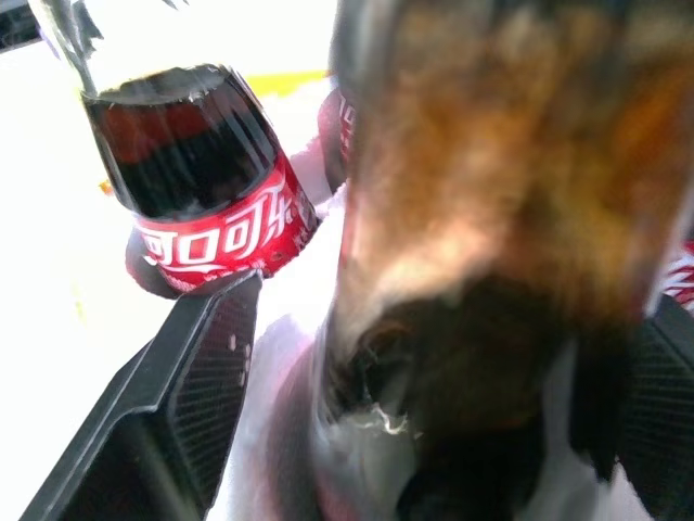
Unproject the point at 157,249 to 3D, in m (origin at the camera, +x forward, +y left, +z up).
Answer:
(0.131, 0.057, 0.004)

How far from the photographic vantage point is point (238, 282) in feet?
0.27

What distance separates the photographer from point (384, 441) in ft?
0.21

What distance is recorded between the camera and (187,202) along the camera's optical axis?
0.391 feet

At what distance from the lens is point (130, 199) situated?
124 millimetres

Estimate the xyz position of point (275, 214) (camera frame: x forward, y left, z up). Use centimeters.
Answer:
(13.1, 2.0, 1.4)

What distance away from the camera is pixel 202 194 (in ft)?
0.39

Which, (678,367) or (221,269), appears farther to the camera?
(221,269)

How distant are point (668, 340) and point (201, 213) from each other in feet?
0.36

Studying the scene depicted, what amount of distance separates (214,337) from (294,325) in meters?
0.04

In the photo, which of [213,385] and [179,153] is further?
[179,153]

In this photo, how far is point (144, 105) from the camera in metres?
0.11

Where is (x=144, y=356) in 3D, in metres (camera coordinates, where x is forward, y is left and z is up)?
(0.065, 0.030, -0.015)

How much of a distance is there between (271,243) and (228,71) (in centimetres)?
5.1

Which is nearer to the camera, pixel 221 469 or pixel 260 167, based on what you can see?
pixel 221 469

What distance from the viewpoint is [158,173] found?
0.381 ft

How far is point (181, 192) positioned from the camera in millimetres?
118

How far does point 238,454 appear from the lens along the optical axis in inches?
3.31

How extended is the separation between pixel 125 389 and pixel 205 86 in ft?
0.27

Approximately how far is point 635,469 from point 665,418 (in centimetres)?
1.1
